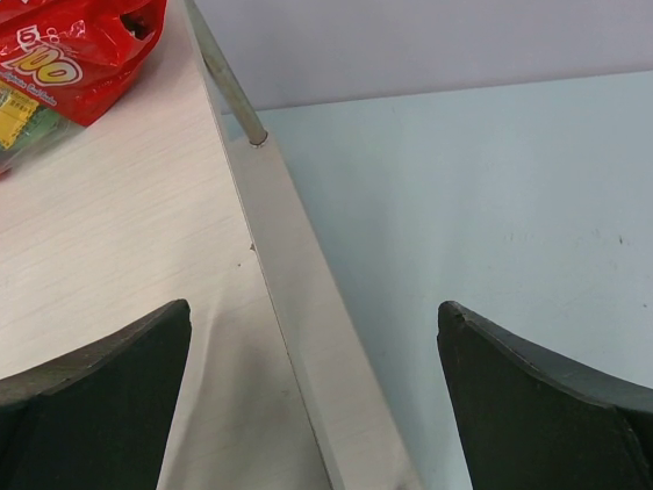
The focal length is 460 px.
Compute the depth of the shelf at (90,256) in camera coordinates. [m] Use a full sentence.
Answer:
The z-distance from the camera to the shelf at (90,256) is 0.199 m.
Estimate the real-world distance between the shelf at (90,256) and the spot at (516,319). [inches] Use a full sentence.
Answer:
Measured in 3D, the distance from the shelf at (90,256) to the spot at (516,319) is 16.3 in.
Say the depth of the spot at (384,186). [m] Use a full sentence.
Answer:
The range from the camera to the spot at (384,186) is 0.595 m.
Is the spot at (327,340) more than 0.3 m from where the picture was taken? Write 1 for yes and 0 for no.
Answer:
1
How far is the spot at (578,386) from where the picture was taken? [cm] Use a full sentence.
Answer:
From the viewpoint of this photo, the spot at (578,386) is 7.9 cm away.
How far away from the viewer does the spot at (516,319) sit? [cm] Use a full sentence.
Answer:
The z-distance from the camera to the spot at (516,319) is 47.1 cm.
